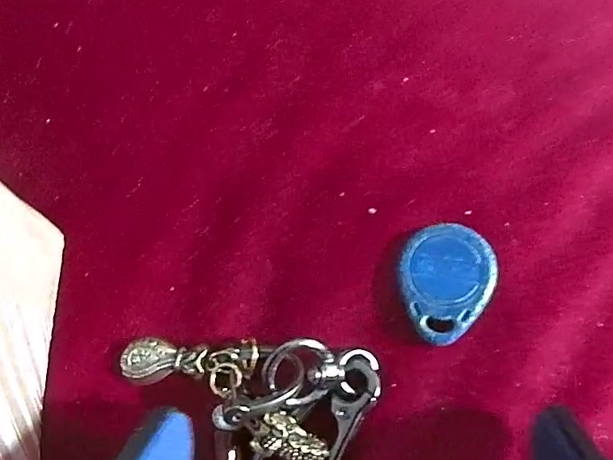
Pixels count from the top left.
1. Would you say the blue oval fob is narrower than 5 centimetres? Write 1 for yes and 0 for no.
1
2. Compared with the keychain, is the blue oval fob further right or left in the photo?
right
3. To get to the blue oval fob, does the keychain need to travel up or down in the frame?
up
